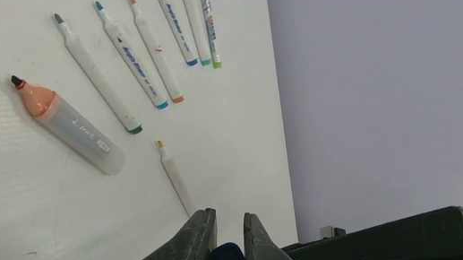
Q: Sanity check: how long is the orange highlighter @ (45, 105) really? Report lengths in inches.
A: 4.0 inches
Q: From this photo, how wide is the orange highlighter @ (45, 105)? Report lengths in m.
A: 0.021 metres
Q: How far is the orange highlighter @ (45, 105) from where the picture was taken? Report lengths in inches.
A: 9.0 inches
